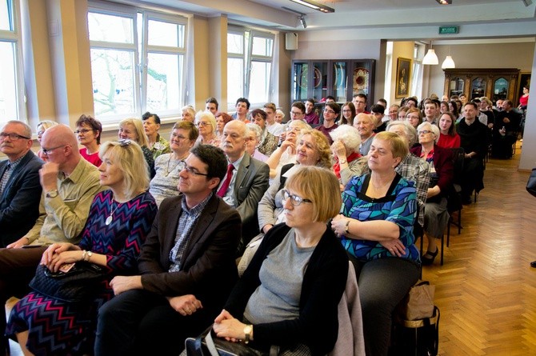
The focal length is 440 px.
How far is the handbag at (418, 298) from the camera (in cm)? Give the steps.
Opposite edges: (417, 282), (417, 320)
Physical span ≈ 20.7 cm
Span in pixels = 320 - 282 = 38 px
Depth = focal length × physical span / span in pixels = 440 × 20.7 / 38 = 239.7 cm
